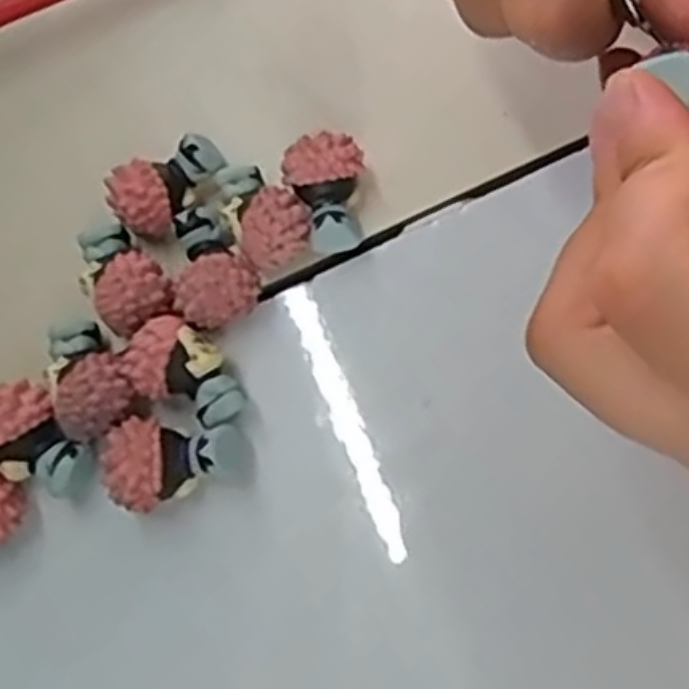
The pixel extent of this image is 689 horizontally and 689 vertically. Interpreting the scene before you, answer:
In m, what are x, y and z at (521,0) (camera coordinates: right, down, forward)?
(0.030, -0.059, 0.154)

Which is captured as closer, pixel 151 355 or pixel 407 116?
pixel 151 355

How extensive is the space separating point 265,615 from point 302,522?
0.069 feet

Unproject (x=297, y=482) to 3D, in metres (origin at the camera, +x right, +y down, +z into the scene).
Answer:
(-0.010, 0.031, 0.231)

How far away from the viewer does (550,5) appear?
15.1cm

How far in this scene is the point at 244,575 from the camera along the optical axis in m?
0.229

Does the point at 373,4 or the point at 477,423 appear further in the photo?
the point at 373,4

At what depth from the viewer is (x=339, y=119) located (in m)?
0.247

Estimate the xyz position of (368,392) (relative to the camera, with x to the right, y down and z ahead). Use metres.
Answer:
(0.006, 0.011, 0.230)

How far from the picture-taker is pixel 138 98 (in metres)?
0.262

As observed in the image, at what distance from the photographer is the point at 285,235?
228 mm

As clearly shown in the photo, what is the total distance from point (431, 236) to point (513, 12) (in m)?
0.088

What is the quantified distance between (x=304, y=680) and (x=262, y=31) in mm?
165

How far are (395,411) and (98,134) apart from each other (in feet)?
0.369

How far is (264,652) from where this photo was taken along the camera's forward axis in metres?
0.225

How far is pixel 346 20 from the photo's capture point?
25.5 cm

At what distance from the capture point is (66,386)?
0.736 ft

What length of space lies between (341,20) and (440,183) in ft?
0.186

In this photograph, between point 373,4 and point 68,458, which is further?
point 373,4

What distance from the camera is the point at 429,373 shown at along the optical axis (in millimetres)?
231
